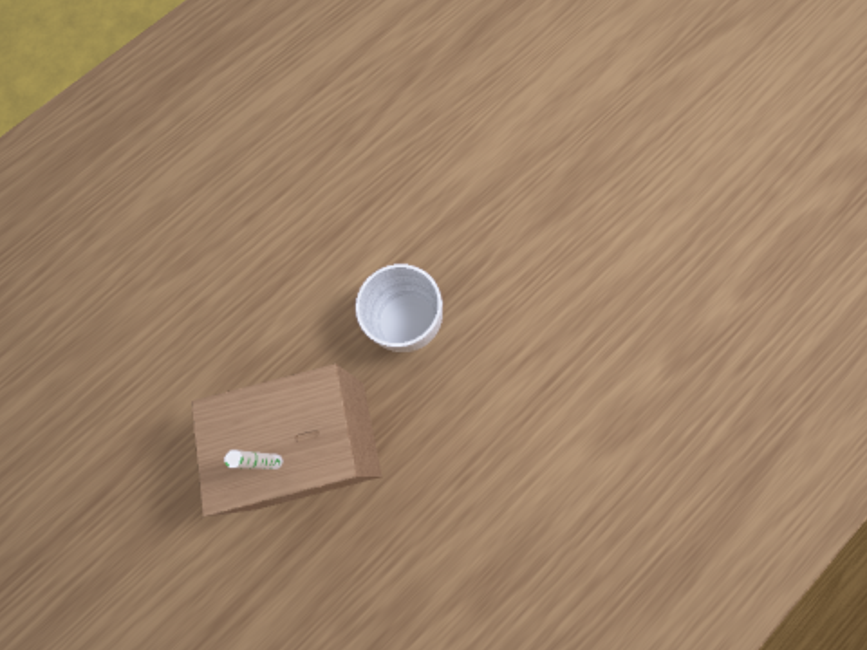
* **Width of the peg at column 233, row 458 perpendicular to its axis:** 0.8 cm
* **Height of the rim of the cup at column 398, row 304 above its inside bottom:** 4.1 cm
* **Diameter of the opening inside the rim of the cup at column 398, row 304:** 5.2 cm
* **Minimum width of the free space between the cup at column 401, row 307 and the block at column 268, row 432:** 2.6 cm
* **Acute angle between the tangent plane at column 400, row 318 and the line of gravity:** 90°
